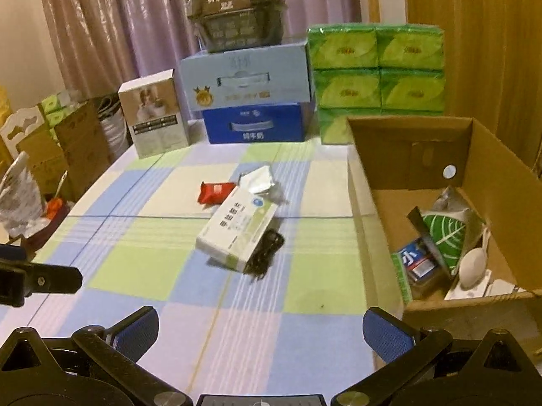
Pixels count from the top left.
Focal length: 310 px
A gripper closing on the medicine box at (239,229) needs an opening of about 7.0 cm.
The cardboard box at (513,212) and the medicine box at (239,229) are 36.6 cm apart.
